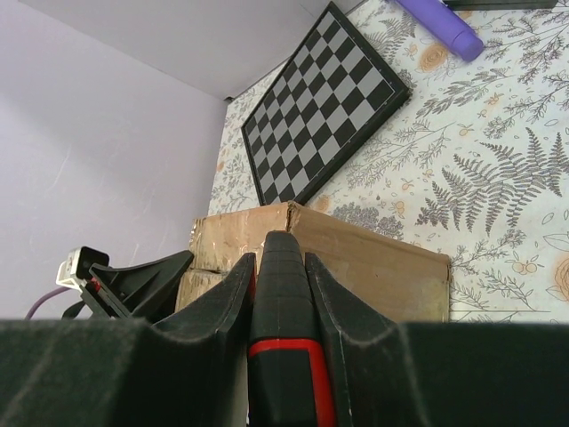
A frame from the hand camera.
Q: How far does the spot at pixel (523,239) lie from the point of view of this shot? Answer in centimeters.
A: 31.6 cm
Q: Which is the closer of the two, the spot at pixel (364,201) or the spot at pixel (551,270)?
A: The spot at pixel (551,270)
Q: what is distance of the spot at pixel (223,228) to the camera
Answer in centimeters.
A: 30.9 cm
Q: Distance, the spot at pixel (364,201) to the spot at pixel (316,121)? Answer in centimeters.
A: 17.7 cm
Q: Tell me the distance from the viewpoint to the spot at pixel (316,173). Answer in centimeters.
A: 54.3 cm
Q: Could you work out the distance between the spot at pixel (523,239) and the spot at pixel (551,270)? Answer in centimeters.
A: 3.5 cm
Q: How far into the scene is the spot at pixel (316,121), counting from the camera? Answer in centimeters.
A: 57.7 cm
